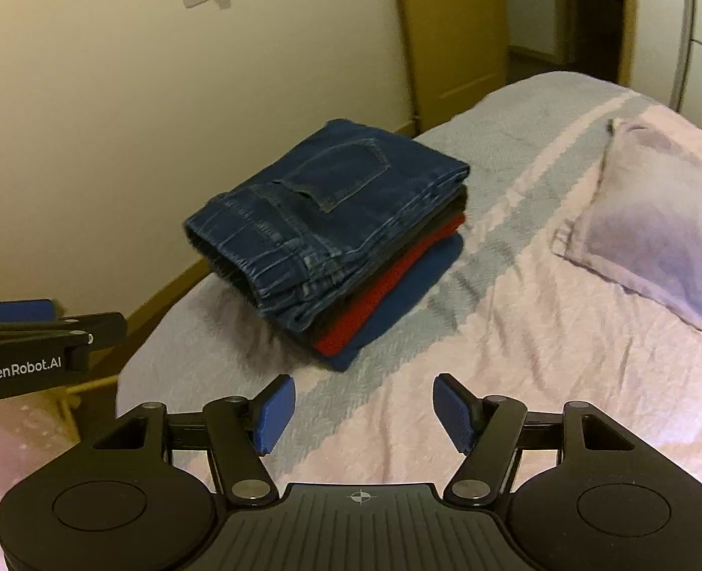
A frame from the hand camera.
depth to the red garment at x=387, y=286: 45.8 centimetres
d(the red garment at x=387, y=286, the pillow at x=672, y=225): 47.2 centimetres
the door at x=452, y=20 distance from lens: 143.0 centimetres
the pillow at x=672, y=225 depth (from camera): 41.7 centimetres
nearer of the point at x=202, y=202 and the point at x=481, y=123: the point at x=481, y=123
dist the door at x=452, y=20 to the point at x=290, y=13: 82.5 centimetres
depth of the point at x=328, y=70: 137.1 centimetres
